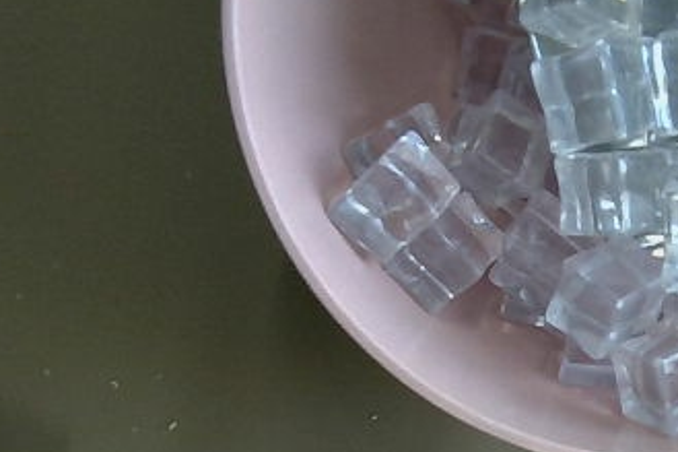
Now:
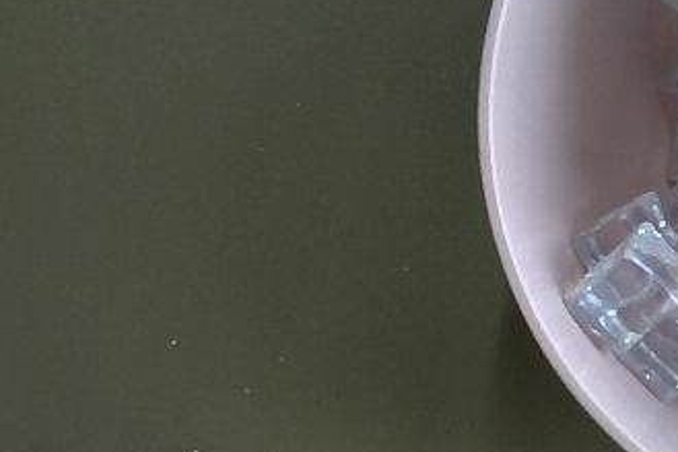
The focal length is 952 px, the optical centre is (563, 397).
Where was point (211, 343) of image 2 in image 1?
out of view
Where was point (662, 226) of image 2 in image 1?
[438, 137]
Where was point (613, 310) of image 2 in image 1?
[378, 219]
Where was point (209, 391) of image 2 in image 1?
out of view
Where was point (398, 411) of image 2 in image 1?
[181, 321]
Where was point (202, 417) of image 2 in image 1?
out of view
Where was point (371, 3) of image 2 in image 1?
out of view
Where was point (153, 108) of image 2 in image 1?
out of view
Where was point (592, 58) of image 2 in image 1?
out of view
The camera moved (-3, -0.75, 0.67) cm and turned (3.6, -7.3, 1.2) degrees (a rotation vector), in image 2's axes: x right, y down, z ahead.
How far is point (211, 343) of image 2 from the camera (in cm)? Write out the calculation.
Same point in image 1: out of view, so can't triangulate
Depth by eye ≈ 33.5 cm
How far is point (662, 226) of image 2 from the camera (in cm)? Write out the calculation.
Same point in image 1: (438, 137)
Lens distortion: small
Corrected for the turn = (438, 137) rotated by (-3.6, 7.3, -1.2) degrees = (556, 204)
Parallax in x = 556 - 662 = -106 px
Pixels from centre = 556 - 563 = -7 px
Depth = (focal length * move right - pixels from centre * move ahead) / parallax = (952 * (-3) - (-7) * 0.67) / (-106) = (-2856 - (-4.69)) / (-106) = -2851.31 / (-106) = 26.9 cm
